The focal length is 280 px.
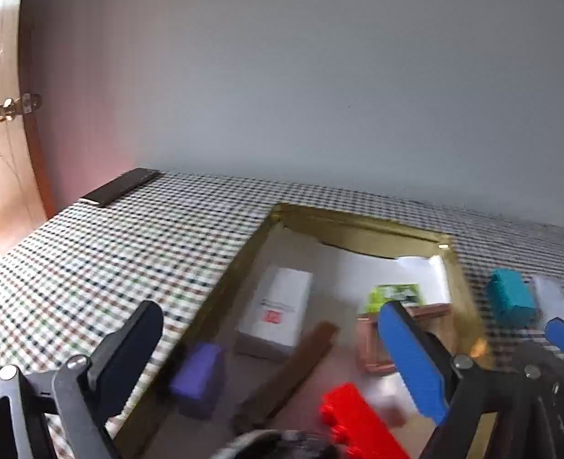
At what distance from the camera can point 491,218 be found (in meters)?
0.413

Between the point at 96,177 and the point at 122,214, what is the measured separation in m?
0.364

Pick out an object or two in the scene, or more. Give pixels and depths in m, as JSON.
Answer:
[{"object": "purple block", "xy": [200, 380], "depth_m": 0.128}, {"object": "shallow gold-rimmed cardboard box", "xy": [260, 233], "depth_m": 0.261}, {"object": "long brown bar", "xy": [287, 375], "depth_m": 0.155}, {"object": "checked-cloth counter", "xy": [118, 252], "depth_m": 0.292}, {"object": "white carton", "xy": [278, 311], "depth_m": 0.192}, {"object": "copper-coloured case", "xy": [374, 352], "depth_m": 0.168}]

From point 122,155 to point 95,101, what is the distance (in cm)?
15.7

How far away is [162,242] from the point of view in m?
0.314

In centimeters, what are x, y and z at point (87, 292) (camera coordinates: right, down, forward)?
(-19.8, 6.5, 23.0)

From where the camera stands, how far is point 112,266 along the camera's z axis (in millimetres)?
268

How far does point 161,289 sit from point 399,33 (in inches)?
19.13

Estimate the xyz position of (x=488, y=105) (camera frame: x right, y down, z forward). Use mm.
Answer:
(359, -211, 349)

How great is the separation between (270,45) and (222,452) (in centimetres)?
50.5

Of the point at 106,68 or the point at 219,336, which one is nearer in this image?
the point at 219,336

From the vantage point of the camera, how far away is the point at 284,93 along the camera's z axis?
1.417 feet

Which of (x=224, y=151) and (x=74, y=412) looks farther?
(x=224, y=151)

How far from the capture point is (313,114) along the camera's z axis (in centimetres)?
44.0

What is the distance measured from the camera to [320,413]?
0.484 ft

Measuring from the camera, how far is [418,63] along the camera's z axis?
353mm

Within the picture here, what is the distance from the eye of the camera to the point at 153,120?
50.4 centimetres

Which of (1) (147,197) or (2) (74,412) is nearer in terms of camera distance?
(2) (74,412)
